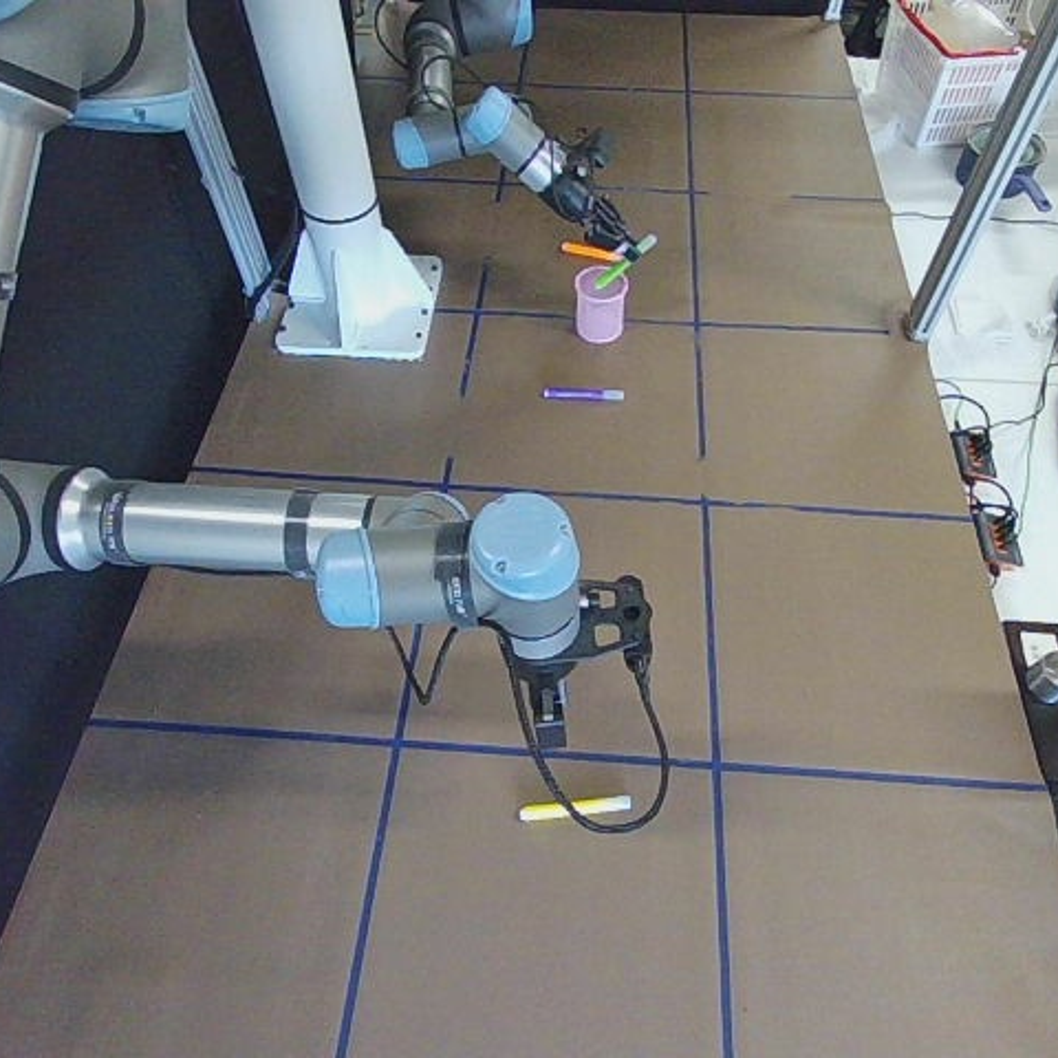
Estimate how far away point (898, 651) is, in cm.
109.5
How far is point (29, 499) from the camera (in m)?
0.70
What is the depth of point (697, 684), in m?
1.07
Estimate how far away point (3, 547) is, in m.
0.67
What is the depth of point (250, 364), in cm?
140.0
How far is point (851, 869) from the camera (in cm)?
93.7
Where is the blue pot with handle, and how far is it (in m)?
(1023, 184), 1.767 m
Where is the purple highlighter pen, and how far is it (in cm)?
(552, 393), 135.7 cm
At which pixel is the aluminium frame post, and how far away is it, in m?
(968, 225), 1.244 m
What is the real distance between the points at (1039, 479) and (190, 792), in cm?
139.4
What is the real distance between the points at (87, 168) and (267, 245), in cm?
35.8
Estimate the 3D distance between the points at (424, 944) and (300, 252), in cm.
109.5
